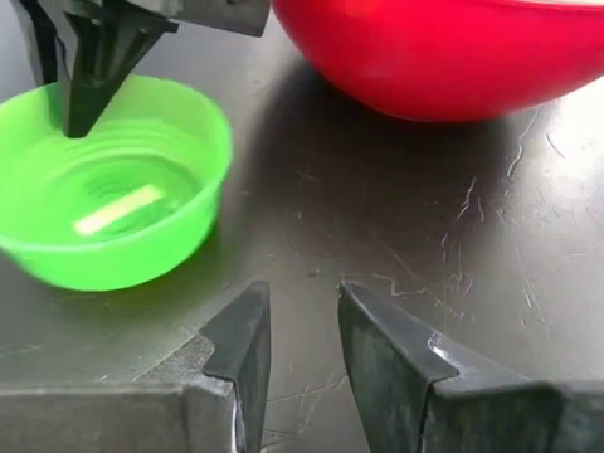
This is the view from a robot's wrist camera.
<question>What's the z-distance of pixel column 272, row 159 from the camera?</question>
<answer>24.1 cm</answer>
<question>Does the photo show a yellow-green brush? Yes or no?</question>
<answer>no</answer>
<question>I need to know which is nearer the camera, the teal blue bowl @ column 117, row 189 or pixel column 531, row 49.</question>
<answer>not in frame</answer>
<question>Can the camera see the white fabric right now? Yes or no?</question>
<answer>no</answer>
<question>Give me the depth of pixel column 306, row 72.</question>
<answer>28.9 cm</answer>
